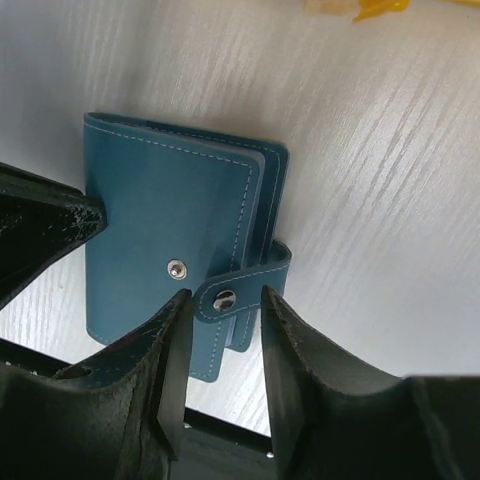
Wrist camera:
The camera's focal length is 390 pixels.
From the tips of the fingers, how far forward along the approach axis is the card holder at (191, 195)?
Options: 55 mm | 14 mm | 27 mm
27 mm
Checking alignment with the card holder at (191, 195): does the arm go left or right?
Options: left | right
left
